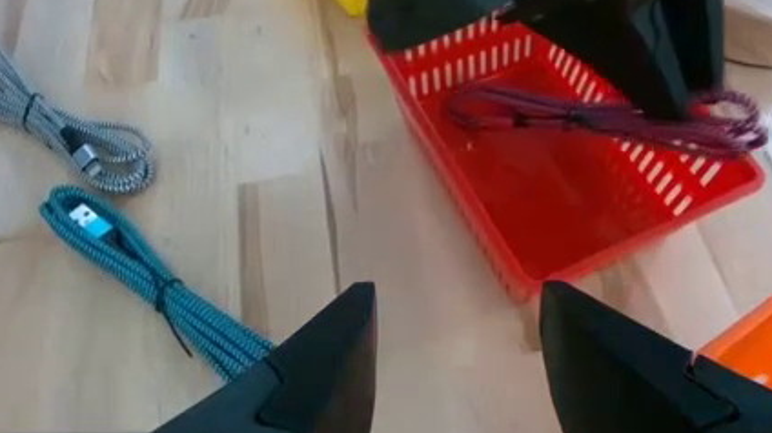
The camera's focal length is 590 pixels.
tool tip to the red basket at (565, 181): 20.0 cm
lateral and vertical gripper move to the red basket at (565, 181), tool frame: 6.4 cm right, 3.3 cm down
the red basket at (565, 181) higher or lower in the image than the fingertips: higher
